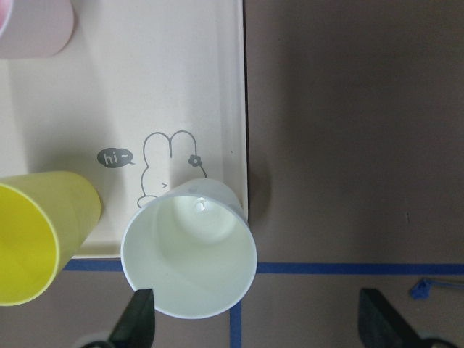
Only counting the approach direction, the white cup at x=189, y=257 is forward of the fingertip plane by 0.091 m.
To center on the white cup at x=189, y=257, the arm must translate left.
